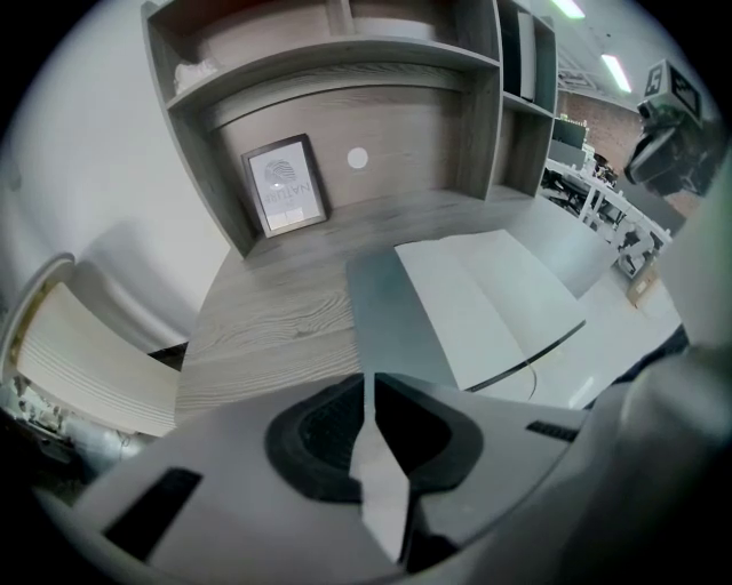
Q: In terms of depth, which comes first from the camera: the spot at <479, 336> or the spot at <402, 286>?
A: The spot at <479, 336>
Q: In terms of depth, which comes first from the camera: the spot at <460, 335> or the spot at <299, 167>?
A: The spot at <460, 335>
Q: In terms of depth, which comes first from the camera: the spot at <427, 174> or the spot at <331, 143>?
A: The spot at <331, 143>
